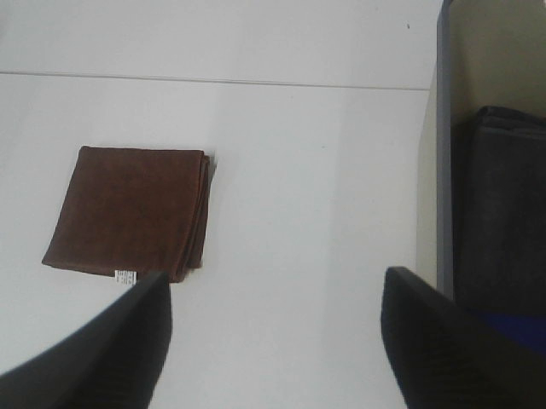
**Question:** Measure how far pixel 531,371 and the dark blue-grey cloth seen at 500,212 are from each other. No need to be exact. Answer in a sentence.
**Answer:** The distance separating pixel 531,371 and the dark blue-grey cloth seen at 500,212 is roughly 37 cm.

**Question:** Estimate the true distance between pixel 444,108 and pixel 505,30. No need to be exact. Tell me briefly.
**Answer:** Between pixel 444,108 and pixel 505,30, the distance is 15 cm.

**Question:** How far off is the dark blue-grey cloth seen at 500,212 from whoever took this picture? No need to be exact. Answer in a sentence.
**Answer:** The distance between the lens and the dark blue-grey cloth seen at 500,212 is 40 cm.

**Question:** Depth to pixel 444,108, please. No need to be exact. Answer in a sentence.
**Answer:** Relative to the camera, pixel 444,108 sits at a depth of 27 cm.

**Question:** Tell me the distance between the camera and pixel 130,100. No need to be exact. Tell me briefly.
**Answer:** From the lens, pixel 130,100 is about 58 cm away.

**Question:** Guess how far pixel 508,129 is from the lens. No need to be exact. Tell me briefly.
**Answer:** The picture puts pixel 508,129 at a depth of 43 cm.

